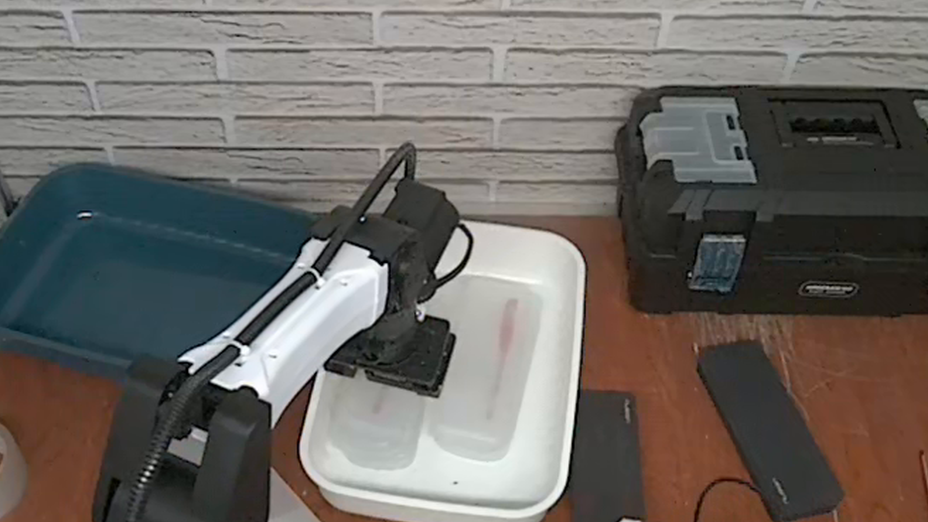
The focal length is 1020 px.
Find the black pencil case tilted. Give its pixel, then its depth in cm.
(778, 447), 102.7 cm
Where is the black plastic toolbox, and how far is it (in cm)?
(736, 203), 101.3 cm
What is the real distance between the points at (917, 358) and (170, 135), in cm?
87.3
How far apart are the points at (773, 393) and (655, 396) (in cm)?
11.9
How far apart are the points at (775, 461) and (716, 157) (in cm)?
31.0
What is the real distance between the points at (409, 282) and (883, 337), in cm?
61.5
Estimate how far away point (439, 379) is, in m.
0.92
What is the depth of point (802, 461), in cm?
101.5
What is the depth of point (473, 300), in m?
1.10
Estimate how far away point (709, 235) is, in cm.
102.1
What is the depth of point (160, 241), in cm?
119.1
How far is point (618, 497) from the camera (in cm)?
98.0
